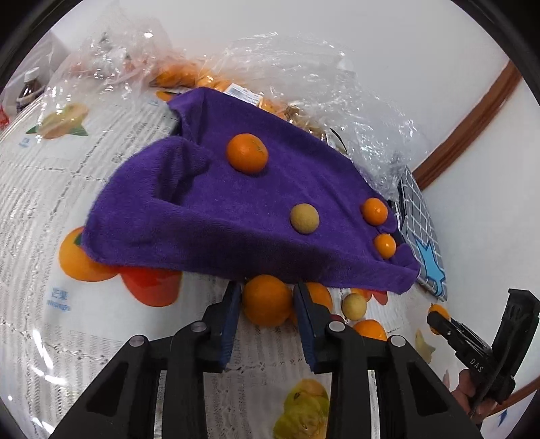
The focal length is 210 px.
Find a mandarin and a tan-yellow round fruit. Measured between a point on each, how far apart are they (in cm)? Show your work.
Mandarin: pixel (247, 154), depth: about 17.8 cm
Tan-yellow round fruit: pixel (304, 218), depth: about 17.8 cm
Difference in the image plane: about 7.8 cm
Depth difference = 17.8 - 17.8 = 0.0 cm
Total distance = sqrt(difference in the image plane^2 + depth difference^2) = sqrt(7.8^2 + 0.0^2) = 7.8 cm
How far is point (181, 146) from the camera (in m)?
0.131
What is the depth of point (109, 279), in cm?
9.1
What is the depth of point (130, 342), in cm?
6.1
